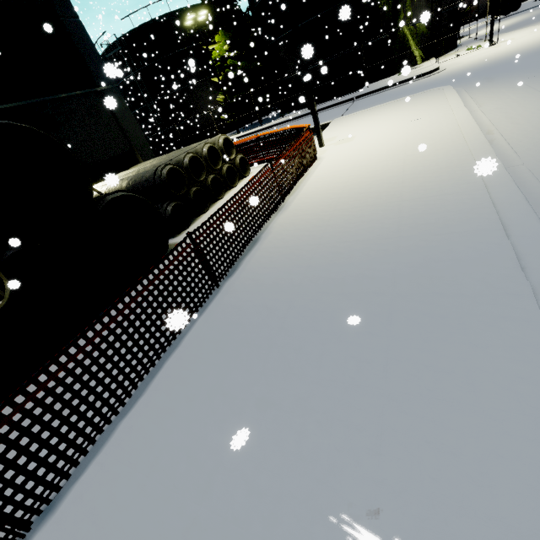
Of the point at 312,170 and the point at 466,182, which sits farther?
the point at 312,170

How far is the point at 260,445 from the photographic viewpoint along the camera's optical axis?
2.35 metres

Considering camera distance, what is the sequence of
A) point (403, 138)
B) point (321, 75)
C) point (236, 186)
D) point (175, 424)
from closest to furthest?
point (175, 424) < point (403, 138) < point (236, 186) < point (321, 75)

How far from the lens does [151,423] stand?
2906mm

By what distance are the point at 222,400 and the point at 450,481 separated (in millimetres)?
1997

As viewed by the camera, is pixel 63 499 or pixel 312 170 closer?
pixel 63 499

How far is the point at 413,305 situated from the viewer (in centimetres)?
298

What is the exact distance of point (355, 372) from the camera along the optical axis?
8.48 feet

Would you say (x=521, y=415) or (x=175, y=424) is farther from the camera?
(x=175, y=424)

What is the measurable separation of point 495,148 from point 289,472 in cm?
739

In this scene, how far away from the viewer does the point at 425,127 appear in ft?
26.6

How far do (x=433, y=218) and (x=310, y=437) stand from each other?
3.69 m

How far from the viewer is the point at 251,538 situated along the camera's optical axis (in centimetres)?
187

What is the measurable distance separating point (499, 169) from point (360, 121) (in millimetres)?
8743

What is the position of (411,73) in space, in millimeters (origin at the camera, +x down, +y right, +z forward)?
(-14236, 10256, 19594)

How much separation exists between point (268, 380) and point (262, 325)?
82 centimetres

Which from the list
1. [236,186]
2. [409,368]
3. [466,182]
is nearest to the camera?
[409,368]

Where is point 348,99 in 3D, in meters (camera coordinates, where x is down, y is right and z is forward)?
(-12.77, 5.83, 20.17)

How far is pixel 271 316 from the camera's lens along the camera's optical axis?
3.62 m

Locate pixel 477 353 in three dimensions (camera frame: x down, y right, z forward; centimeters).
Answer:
(73, 181, 236)

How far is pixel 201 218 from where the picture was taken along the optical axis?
8.81 meters

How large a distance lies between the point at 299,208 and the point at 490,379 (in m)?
4.90

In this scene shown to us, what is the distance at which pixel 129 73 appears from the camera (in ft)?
101
